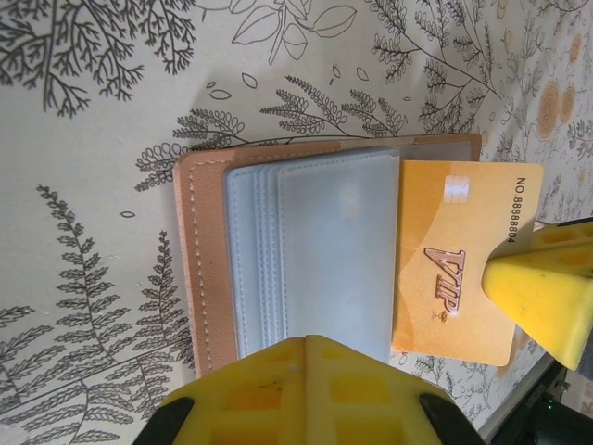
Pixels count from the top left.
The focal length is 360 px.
distance from camera to the spot at x=183, y=173 (centimeters)? roughly 9.1 cm
At what distance from the camera does the spot at x=163, y=166 appear (centimeters)? roughly 9.1 cm
Tell me how far it is between the spot at x=163, y=166 and the spot at x=183, y=173. [centimeters] roughly 0.6 cm
